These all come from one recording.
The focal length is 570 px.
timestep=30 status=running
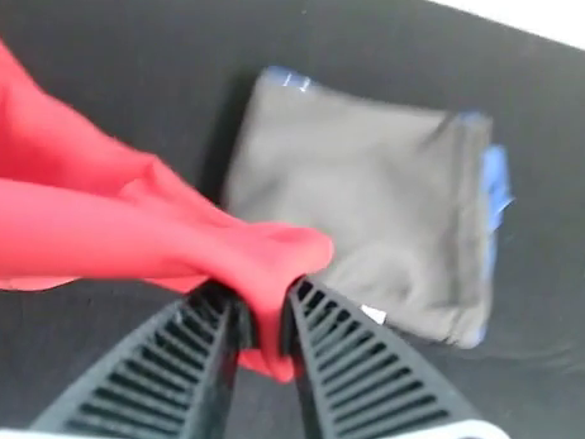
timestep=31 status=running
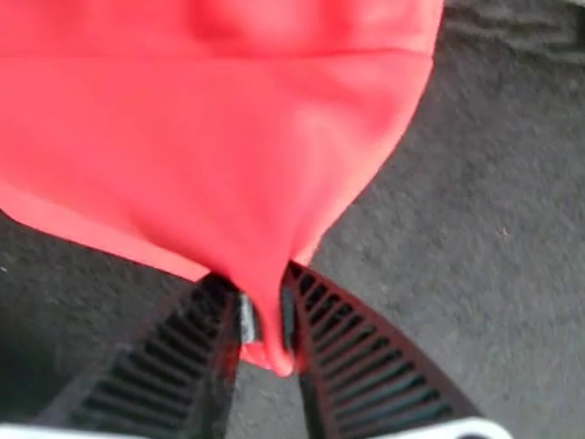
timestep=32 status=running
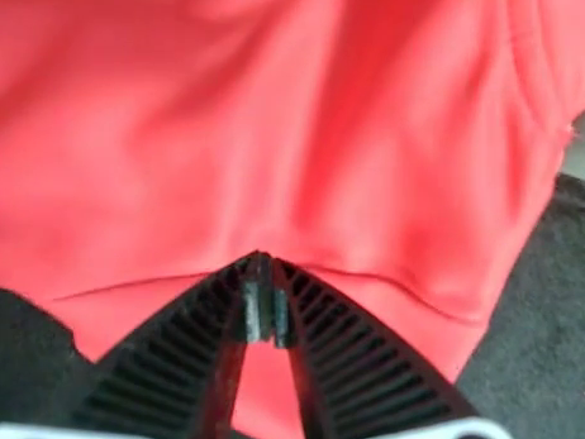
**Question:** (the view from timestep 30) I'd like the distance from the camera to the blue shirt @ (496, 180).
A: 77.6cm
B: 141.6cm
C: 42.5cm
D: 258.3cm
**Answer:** C

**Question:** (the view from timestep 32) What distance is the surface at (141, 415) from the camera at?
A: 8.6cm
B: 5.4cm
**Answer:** A

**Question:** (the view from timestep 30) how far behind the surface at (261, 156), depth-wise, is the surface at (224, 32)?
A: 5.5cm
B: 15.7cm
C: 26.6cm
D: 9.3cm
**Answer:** A

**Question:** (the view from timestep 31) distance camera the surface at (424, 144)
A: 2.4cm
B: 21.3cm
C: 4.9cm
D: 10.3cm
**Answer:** B

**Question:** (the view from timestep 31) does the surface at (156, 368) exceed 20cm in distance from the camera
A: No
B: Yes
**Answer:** A

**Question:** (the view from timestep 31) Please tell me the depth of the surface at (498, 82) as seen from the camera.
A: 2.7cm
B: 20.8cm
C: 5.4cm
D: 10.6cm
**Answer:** B

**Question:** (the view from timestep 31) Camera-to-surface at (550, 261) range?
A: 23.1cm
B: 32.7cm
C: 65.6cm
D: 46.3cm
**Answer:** A

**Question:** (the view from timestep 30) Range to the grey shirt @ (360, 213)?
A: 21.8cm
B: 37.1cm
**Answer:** B

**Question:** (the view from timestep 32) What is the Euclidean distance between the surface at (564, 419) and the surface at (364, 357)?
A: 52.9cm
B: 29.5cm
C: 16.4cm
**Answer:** C

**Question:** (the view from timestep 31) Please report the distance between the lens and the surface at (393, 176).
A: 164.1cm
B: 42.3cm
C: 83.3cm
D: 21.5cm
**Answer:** D

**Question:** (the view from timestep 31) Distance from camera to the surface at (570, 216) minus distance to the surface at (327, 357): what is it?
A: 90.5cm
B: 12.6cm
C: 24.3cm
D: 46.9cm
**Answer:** B

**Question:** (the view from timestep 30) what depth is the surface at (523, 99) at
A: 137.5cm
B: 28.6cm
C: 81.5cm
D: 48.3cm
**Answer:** D

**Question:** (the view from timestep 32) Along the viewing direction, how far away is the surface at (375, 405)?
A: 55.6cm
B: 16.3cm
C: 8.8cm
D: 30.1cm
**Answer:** C

